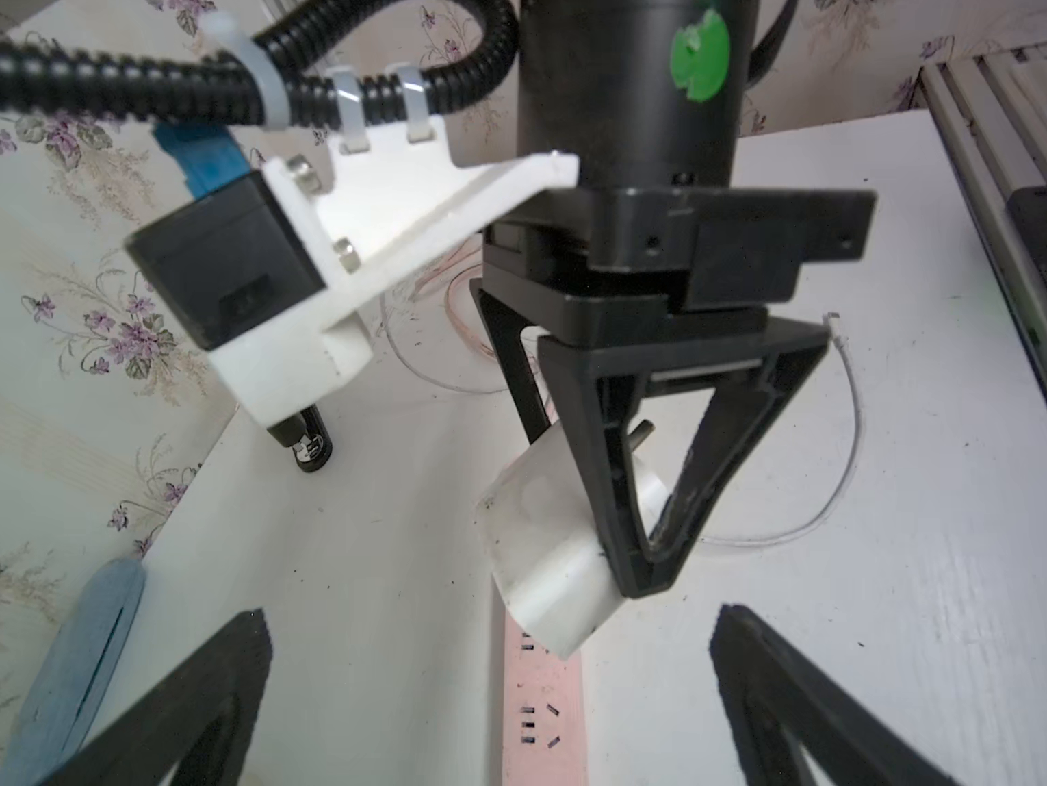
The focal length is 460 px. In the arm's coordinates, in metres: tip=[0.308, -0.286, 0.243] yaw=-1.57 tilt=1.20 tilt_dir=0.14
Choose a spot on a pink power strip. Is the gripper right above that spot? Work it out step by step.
Pink power strip: at (545, 718)
Where the gripper would land: (635, 729)
Gap right in the picture ~ -0.045 m
Gap up in the picture ~ 0.004 m
Picture right, in the arm's axes = (cos(yaw), sin(yaw)) = (cos(-1.57), sin(-1.57)) = (0.001, -1.000)
Picture up, in the arm's axes = (-sin(yaw), cos(yaw)) = (1.000, 0.001)
Move = gap right * picture right + gap up * picture up = -0.045 * (0.001, -1.000) + 0.004 * (1.000, 0.001) = (0.004, 0.045) m
New position = tip + move = (0.308, -0.286) + (0.004, 0.045) = (0.312, -0.241) m
Length of the move = sqrt(0.004**2 + 0.045**2) = 0.045 m
Lined up (within 0.02 m)? 0.045 >= 0.02, so no
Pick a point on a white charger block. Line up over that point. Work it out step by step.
White charger block: at (548, 569)
Where the gripper would land: (635, 729)
Gap right in the picture ~ 0.004 m
Gap up in the picture ~ 0.022 m
Picture right, in the arm's axes = (cos(yaw), sin(yaw)) = (cos(-1.57), sin(-1.57)) = (0.001, -1.000)
Picture up, in the arm's axes = (-sin(yaw), cos(yaw)) = (1.000, 0.001)
Move = gap right * picture right + gap up * picture up = 0.004 * (0.001, -1.000) + 0.022 * (1.000, 0.001) = (0.022, -0.004) m
New position = tip + move = (0.308, -0.286) + (0.022, -0.004) = (0.330, -0.290) m
Length of the move = sqrt(0.022**2 + (-0.004)**2) = 0.022 m
Already lined up (within 0.02 m)? 0.022 >= 0.02, so no
